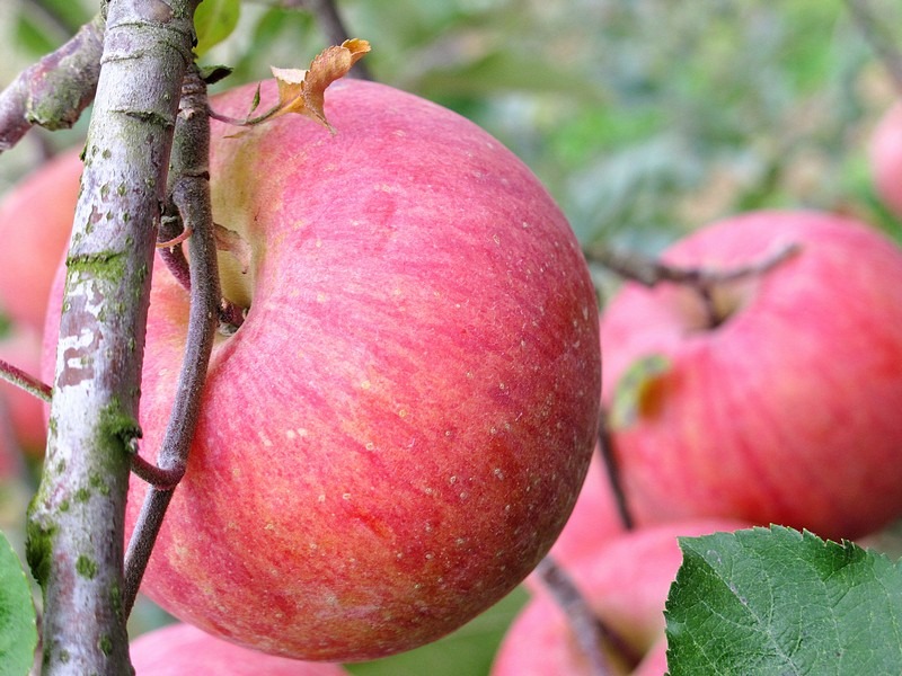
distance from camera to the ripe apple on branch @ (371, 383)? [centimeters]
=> 21.0 centimeters.
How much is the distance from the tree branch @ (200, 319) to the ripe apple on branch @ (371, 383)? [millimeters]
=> 28 millimeters.
